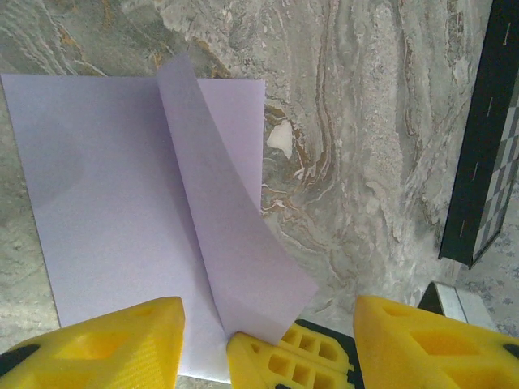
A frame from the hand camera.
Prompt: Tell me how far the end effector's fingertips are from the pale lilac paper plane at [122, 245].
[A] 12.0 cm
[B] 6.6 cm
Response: B

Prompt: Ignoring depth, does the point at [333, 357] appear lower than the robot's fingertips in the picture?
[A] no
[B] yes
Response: B

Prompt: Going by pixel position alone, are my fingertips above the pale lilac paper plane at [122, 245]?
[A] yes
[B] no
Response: B

